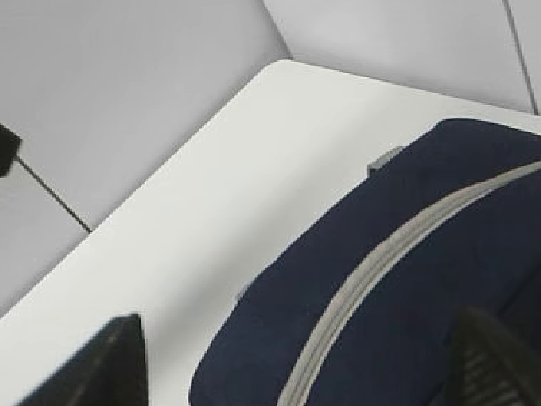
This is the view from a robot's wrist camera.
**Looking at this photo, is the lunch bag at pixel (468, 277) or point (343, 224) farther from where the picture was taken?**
Point (343, 224)

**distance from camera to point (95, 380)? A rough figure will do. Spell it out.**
Nine centimetres

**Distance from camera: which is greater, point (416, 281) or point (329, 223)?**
Point (329, 223)

